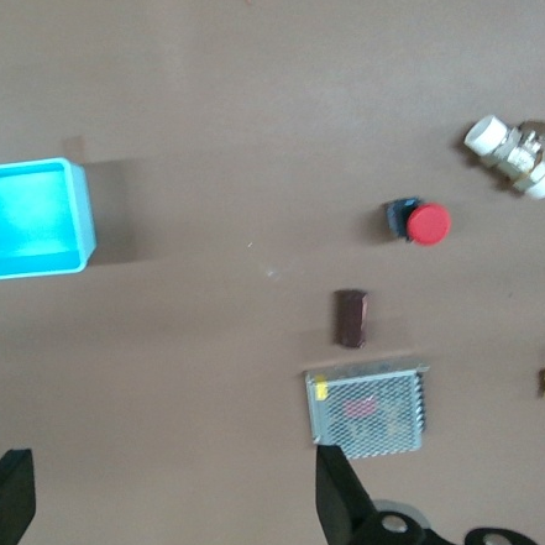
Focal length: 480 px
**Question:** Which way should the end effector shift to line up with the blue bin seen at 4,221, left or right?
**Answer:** Left

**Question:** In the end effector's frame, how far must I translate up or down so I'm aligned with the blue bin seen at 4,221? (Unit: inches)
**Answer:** Up: 3.6 in

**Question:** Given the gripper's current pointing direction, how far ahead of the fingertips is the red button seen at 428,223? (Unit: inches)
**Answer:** 11.3 in

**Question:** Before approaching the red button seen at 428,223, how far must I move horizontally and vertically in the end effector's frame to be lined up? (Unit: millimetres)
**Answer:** Right: 214 mm, up: 88 mm

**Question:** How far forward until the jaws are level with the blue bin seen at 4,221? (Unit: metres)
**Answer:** 0.367 m

